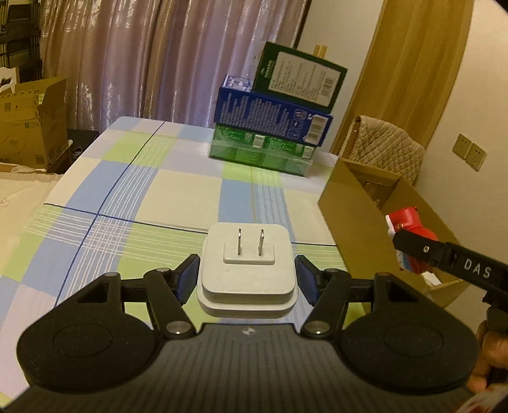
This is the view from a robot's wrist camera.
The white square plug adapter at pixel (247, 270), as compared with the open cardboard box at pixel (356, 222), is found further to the left in the image.
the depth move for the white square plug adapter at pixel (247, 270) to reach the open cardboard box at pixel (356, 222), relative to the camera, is farther
